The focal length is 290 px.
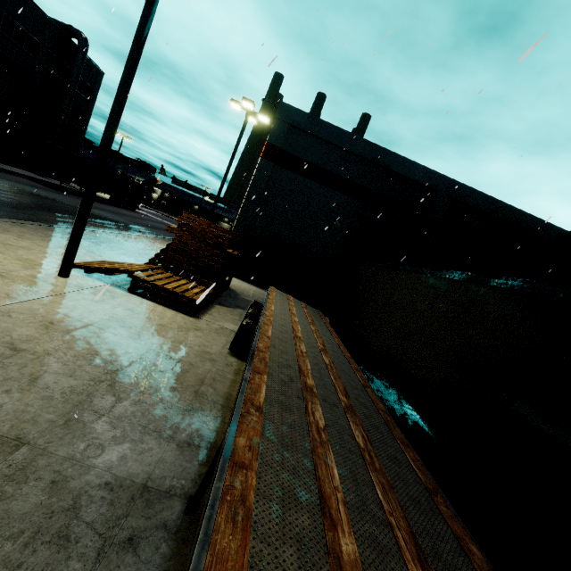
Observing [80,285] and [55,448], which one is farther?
[80,285]

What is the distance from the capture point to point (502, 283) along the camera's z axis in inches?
183

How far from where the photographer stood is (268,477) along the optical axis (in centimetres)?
181

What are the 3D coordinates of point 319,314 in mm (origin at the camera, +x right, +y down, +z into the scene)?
(1149, 970, 9547)

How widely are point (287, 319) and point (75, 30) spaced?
142 ft

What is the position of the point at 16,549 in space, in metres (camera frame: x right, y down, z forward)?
(-1.99, 1.95, 2.11)

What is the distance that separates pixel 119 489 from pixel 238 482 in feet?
6.55

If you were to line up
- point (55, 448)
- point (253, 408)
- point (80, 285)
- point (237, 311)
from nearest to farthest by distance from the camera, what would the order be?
point (253, 408) < point (55, 448) < point (80, 285) < point (237, 311)

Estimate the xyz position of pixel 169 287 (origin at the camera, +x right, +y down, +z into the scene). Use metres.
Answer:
(-3.35, 0.06, 8.20)

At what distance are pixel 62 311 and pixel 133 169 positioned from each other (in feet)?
279

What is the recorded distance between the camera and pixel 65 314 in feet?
18.4

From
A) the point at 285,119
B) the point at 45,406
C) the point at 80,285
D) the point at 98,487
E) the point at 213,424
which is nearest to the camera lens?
the point at 98,487

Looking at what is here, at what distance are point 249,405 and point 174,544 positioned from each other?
4.79 ft

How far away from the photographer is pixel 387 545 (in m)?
1.77

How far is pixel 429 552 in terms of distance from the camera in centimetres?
189

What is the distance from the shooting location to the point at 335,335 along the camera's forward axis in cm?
743

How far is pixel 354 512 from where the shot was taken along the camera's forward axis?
6.23 ft

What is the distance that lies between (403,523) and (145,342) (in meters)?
5.31

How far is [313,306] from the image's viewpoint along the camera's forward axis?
62.0 ft

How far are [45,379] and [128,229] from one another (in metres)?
20.8

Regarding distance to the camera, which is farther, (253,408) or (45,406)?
(45,406)

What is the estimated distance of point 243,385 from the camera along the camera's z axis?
272cm
